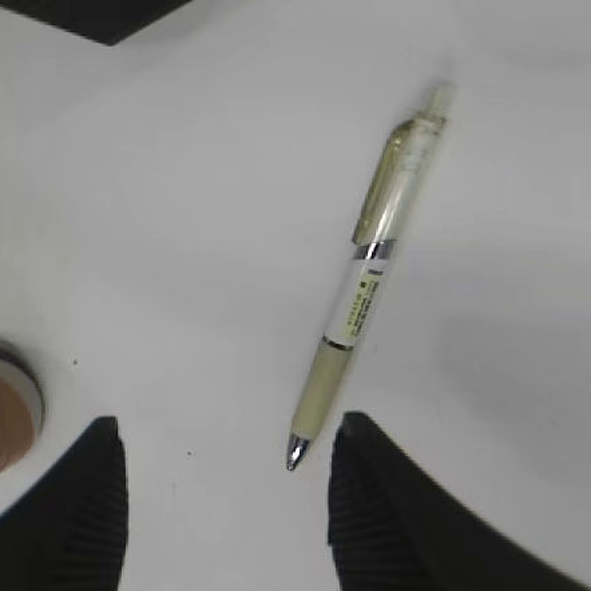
lateral gap from the jaws to the pen (mm) = right: 51
forward reach from the gripper tips to the pen (mm) = 108
